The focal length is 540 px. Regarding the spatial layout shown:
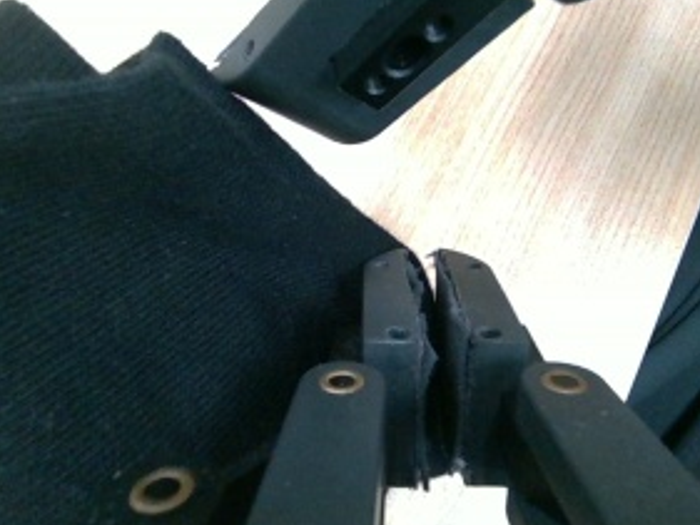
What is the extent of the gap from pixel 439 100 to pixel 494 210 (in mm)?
31

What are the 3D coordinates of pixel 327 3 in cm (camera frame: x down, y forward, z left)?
(-3.1, 6.5, 0.3)

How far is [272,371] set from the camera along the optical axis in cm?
8.7

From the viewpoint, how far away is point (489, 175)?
132mm

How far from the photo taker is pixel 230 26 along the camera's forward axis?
13.2 cm

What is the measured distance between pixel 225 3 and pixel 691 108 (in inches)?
4.91

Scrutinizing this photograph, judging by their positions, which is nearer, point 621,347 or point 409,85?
point 409,85

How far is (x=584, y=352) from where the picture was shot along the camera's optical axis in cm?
12.6

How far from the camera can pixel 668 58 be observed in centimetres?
14.5

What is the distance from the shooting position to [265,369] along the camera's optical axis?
0.283 ft

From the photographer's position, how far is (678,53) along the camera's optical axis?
0.145m

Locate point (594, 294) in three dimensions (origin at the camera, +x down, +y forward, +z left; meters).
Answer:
(0.008, 0.129, -0.059)

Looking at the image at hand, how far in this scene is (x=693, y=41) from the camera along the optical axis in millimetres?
147

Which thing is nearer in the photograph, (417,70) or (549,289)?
(417,70)

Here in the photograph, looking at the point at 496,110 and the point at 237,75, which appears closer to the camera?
the point at 237,75

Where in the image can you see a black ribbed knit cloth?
(26, 342)

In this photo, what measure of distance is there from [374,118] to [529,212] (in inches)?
2.54
